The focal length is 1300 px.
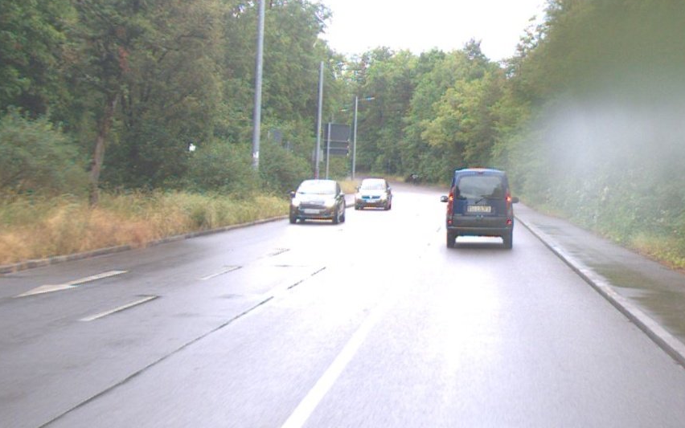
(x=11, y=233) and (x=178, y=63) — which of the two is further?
(x=178, y=63)

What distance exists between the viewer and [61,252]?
2421cm

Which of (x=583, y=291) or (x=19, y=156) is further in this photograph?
(x=19, y=156)

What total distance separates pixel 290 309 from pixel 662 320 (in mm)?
4536

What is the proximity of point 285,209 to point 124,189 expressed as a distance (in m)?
16.9

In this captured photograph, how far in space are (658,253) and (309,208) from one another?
20.8 metres

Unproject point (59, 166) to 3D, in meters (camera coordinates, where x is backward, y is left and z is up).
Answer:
(-24.94, 5.16, 0.84)

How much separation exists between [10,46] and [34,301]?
23.9 m

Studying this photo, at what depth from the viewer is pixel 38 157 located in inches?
1000

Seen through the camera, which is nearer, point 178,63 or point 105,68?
point 105,68

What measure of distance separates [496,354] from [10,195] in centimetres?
1603

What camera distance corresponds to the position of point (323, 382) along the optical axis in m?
10.2

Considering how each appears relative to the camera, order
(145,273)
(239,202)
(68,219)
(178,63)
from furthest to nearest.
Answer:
(239,202) → (178,63) → (68,219) → (145,273)

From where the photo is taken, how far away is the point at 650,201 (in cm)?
3141

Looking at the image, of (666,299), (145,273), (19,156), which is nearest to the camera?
(666,299)

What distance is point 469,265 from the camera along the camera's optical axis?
24406 millimetres

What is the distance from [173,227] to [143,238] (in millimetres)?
3298

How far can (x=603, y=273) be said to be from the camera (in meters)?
21.1

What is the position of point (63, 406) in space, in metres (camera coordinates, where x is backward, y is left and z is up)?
(-8.99, 1.82, -1.21)

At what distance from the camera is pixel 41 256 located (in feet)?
75.7

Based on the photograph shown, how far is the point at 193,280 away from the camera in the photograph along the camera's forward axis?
2013 cm

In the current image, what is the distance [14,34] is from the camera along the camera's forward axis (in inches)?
1558

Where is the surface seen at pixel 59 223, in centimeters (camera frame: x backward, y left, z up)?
(-2439, 504, -15)
